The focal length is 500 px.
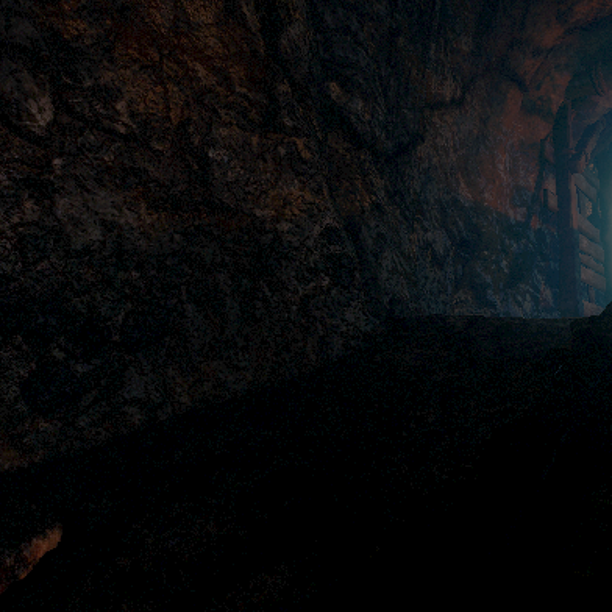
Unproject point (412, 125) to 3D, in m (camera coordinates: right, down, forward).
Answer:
(1.06, -1.79, 4.70)

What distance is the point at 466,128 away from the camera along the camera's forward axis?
18.8ft

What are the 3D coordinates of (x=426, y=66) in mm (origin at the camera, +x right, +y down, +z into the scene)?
(1239, -2461, 4771)

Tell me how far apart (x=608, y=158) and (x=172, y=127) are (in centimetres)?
865

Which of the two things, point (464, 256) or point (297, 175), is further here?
point (464, 256)

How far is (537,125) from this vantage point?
653 cm

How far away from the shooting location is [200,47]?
2.73 metres

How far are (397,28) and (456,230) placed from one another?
247cm

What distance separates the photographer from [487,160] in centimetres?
603

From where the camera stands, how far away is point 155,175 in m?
2.63

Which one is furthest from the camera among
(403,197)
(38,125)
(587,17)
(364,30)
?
(587,17)

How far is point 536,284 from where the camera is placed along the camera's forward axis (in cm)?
767

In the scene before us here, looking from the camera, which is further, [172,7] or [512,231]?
[512,231]

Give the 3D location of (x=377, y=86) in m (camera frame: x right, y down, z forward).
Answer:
(0.61, -1.91, 4.07)

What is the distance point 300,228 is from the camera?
9.63ft

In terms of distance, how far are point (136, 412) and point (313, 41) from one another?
2739 mm

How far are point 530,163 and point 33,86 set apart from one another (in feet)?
20.8

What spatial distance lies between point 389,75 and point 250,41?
1819 mm

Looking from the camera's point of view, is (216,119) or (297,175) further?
(297,175)

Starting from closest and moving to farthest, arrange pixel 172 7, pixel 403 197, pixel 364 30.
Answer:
1. pixel 172 7
2. pixel 364 30
3. pixel 403 197

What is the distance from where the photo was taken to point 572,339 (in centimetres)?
167

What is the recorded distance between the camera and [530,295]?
752 cm

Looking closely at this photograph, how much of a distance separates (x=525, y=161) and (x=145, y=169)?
18.9 feet
